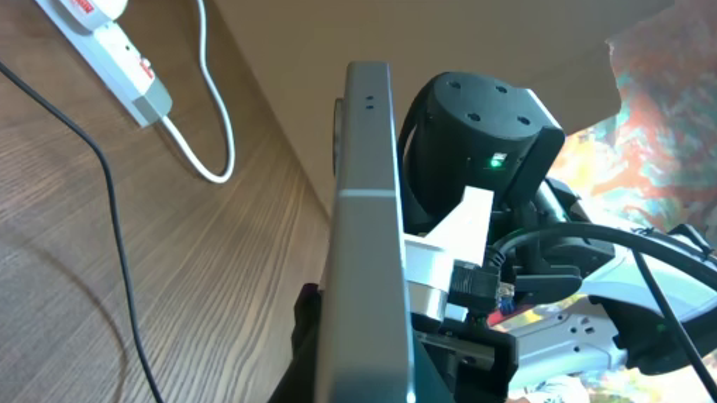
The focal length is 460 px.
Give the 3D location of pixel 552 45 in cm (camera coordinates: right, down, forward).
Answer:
(36.8, -29.5, 84.8)

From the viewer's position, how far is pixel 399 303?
0.226 feet

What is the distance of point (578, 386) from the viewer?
179.6 cm

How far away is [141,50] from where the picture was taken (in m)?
0.511

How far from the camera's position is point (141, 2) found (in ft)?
1.820

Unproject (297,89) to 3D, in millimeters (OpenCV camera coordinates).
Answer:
(-117, -216, 873)

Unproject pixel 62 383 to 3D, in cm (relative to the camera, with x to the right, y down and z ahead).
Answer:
(-18.0, 11.1, 28.0)

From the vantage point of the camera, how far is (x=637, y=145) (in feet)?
7.779

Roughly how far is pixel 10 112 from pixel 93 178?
75mm

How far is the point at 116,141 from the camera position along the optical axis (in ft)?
1.353

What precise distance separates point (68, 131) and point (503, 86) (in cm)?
33.2

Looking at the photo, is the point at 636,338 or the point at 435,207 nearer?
the point at 435,207

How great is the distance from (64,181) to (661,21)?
2.659m

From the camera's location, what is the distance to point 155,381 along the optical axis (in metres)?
0.352

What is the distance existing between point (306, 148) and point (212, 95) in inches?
11.87

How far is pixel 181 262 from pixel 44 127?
0.164 metres

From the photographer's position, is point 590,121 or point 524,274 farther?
point 590,121

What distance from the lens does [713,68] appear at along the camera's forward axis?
2264 millimetres

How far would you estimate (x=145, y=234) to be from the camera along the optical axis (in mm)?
402

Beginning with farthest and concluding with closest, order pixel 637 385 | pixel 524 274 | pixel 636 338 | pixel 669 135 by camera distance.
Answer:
pixel 637 385 > pixel 669 135 > pixel 636 338 > pixel 524 274

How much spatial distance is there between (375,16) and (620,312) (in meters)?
0.623

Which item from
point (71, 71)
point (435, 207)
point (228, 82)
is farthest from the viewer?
point (228, 82)

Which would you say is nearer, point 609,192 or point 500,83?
point 500,83
